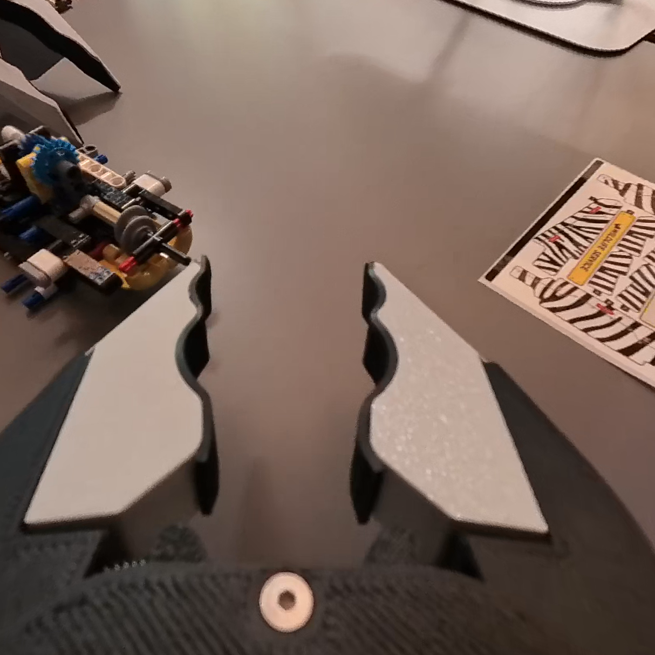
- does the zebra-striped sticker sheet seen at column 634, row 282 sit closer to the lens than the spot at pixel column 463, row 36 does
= Yes.
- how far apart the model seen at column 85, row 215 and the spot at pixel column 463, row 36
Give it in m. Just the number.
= 0.369
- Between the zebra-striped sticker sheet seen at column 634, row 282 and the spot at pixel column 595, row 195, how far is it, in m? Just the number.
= 0.068
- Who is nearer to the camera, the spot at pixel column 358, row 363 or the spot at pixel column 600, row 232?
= spot at pixel column 358, row 363
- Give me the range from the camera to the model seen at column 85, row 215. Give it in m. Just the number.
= 0.190
